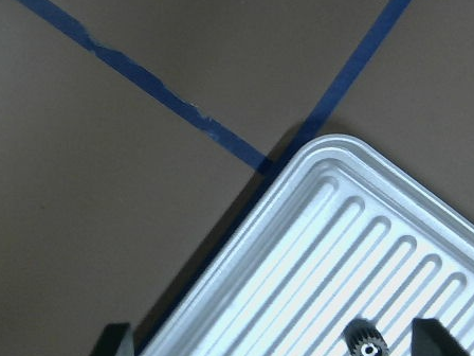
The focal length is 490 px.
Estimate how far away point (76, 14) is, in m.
0.269
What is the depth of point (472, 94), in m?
0.284
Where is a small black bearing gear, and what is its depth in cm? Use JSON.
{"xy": [368, 348], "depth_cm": 29.8}
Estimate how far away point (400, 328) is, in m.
0.300
